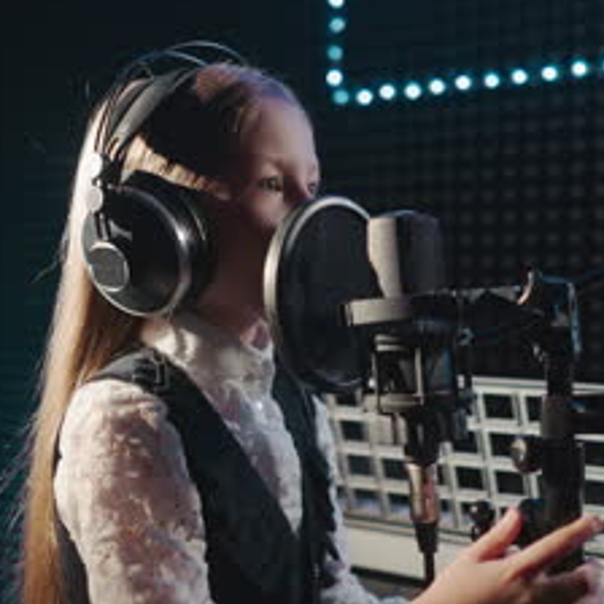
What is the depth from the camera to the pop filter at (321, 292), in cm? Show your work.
Opposite edges: (322, 196), (322, 392)
Real size across the line of sight ~ 18.2 cm
Size in the image = 392 - 196 = 196 px
Focal length ~ 920 px
Depth = focal length * real size / size in the image = 920 * 18.2 / 196 = 85.4 cm
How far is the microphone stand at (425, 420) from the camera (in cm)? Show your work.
Opposite edges: (354, 300), (435, 577)
Real size across the line of sight ~ 22.9 cm
Size in the image = sqrt((435 - 354)**2 + (577 - 300)**2) = 289 px
Depth = focal length * real size / size in the image = 920 * 22.9 / 289 = 72.9 cm
